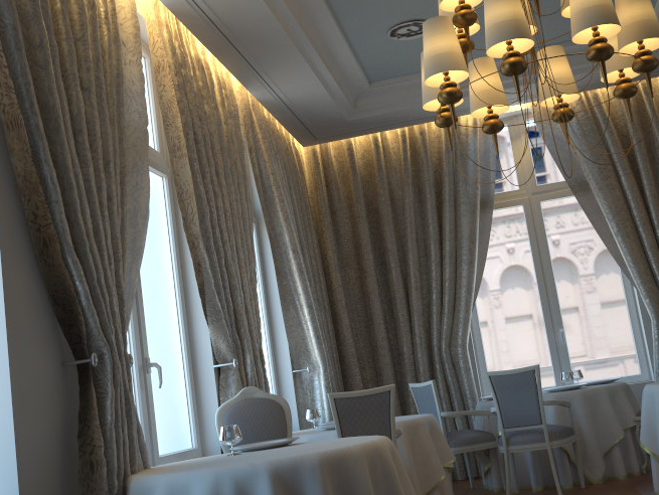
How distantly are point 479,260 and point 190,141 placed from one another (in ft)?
14.8

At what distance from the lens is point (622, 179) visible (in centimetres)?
985

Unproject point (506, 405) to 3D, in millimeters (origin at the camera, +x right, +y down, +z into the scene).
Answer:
(1506, 1348, 7607)

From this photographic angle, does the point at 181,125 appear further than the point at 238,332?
No

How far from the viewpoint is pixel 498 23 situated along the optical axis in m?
4.71

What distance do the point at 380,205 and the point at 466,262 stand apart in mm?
1208

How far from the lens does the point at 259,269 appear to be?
932 centimetres

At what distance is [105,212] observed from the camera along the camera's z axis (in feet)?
16.4

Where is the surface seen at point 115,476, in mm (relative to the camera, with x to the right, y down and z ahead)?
(-1062, 1134, 4430)

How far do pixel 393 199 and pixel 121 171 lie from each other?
5.53 metres

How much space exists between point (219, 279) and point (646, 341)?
5.31 m

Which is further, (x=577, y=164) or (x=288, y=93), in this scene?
(x=577, y=164)

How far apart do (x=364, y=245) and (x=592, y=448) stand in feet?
11.6

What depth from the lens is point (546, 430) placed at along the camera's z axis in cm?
745

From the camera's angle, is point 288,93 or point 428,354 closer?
point 288,93

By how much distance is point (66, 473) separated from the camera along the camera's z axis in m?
4.48

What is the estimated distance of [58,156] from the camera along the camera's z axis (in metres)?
4.60

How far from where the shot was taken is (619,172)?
9873mm

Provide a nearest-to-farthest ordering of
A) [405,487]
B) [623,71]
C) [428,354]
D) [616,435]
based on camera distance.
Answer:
[405,487] < [623,71] < [616,435] < [428,354]

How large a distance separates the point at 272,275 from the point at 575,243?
8887mm

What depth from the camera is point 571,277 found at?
1653 centimetres

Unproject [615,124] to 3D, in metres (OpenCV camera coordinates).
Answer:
(3.26, -1.41, 10.16)

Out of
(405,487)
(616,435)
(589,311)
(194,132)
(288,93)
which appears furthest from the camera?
(589,311)
